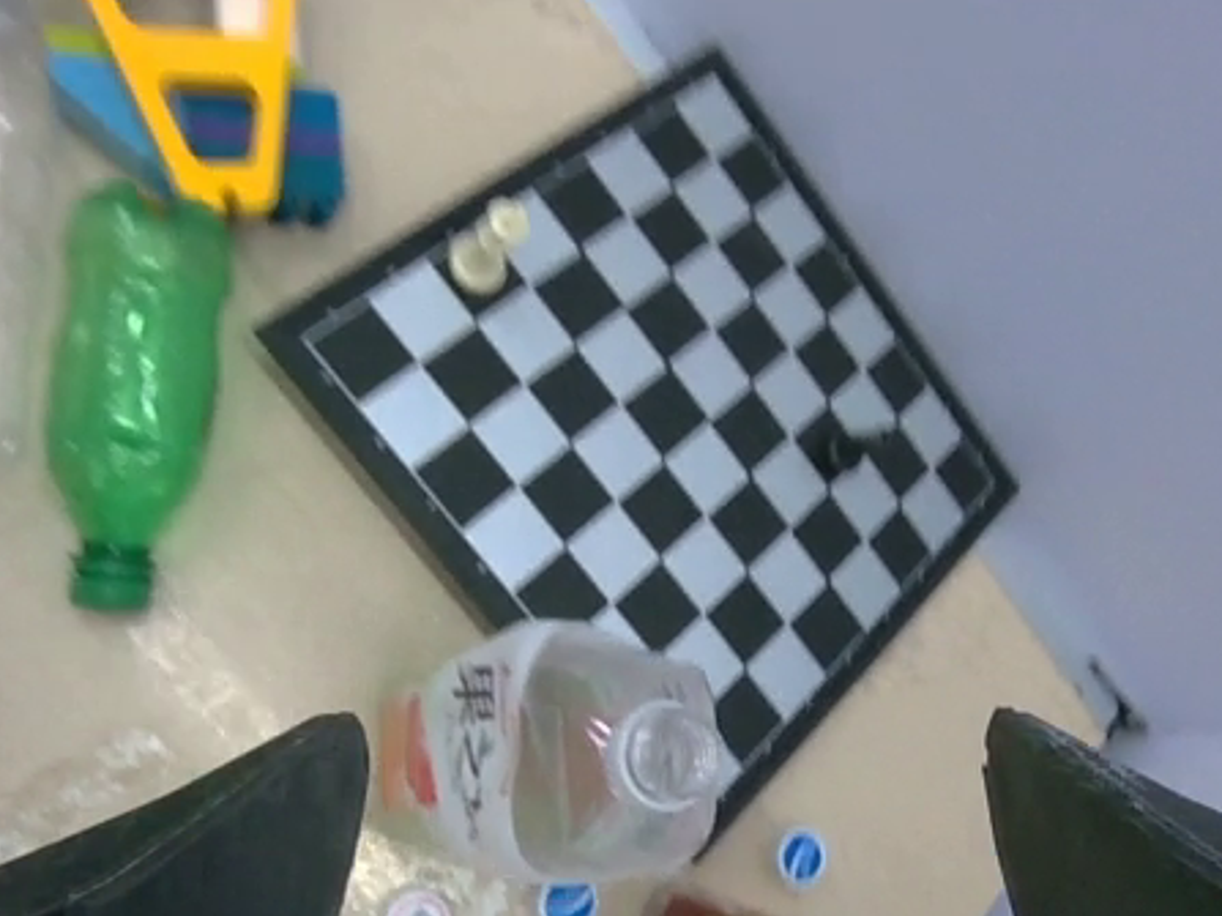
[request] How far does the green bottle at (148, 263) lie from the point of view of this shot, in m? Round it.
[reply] 0.40 m or so.
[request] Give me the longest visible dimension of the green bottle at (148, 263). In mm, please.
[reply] Around 156 mm, longest side.
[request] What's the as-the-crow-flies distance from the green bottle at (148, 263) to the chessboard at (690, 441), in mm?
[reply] About 256 mm, straight-line.
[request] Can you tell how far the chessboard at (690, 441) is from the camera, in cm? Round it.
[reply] Around 55 cm.
